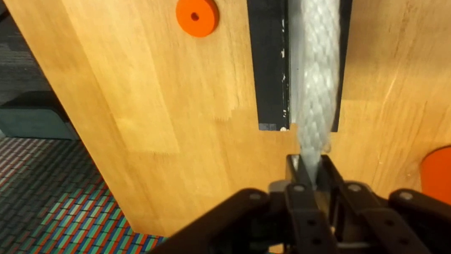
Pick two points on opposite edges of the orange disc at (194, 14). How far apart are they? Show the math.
Real span ≈ 3.8 cm
Opposite edges: (178, 23), (216, 4)
Span in pixels = √((216 - 178)² + (23 - 4)²) = 42 px
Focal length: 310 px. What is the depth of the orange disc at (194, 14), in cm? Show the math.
Depth = focal length × real span / span in pixels = 310 × 3.8 / 42 = 28.0 cm
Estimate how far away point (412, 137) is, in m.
0.32
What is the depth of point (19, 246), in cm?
94.3
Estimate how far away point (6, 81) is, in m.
1.43
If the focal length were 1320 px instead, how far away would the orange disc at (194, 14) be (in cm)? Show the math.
Depth = focal length × real span / span in pixels = 1320 × 3.8 / 42 = 119.4 cm
